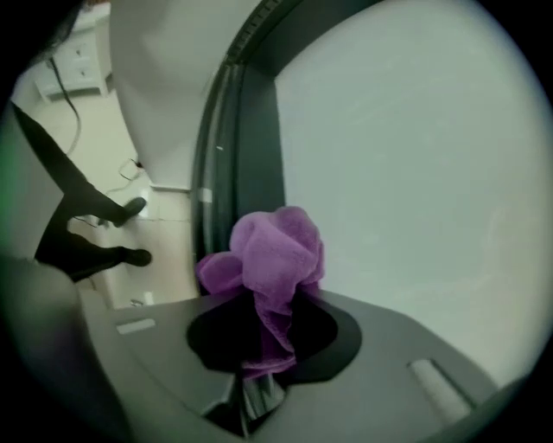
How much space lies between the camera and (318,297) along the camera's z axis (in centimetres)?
7.2

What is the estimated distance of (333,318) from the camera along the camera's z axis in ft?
0.163

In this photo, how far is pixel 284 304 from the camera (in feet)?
0.263

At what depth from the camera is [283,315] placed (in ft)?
0.271

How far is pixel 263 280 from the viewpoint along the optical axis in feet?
0.265

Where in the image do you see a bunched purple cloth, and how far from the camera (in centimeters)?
[269,255], 8.4 centimeters

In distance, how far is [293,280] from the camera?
0.264 ft

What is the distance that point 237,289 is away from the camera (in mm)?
83

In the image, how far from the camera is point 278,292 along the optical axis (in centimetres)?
8.0
